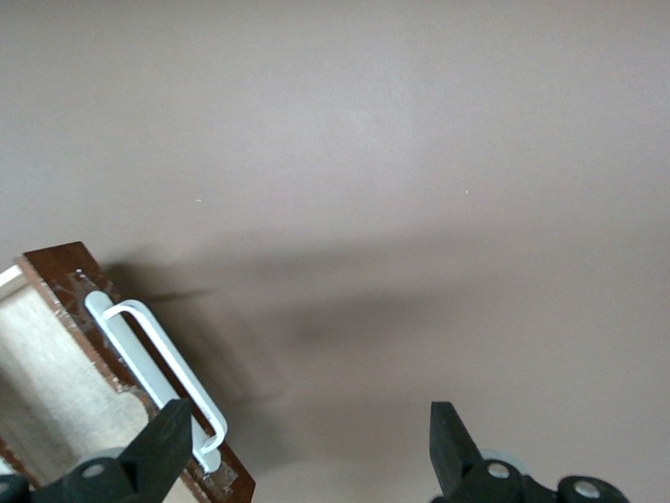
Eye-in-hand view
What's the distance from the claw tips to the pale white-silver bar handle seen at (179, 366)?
242 millimetres.
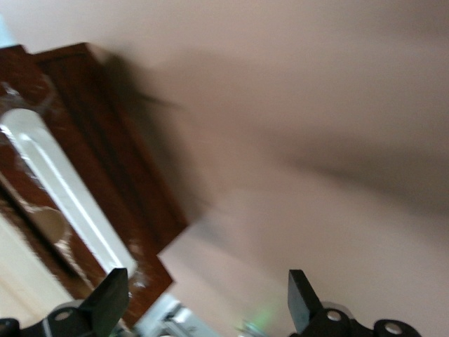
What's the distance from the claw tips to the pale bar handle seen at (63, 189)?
237 millimetres.
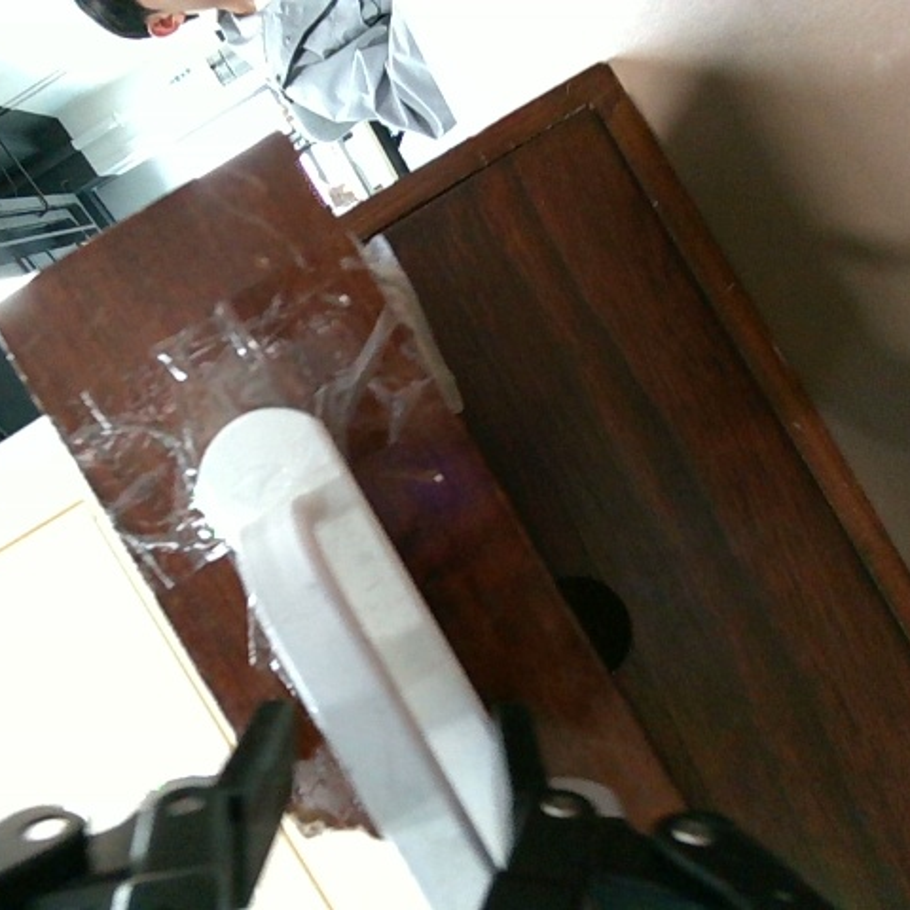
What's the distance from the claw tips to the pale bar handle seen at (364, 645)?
31 millimetres.
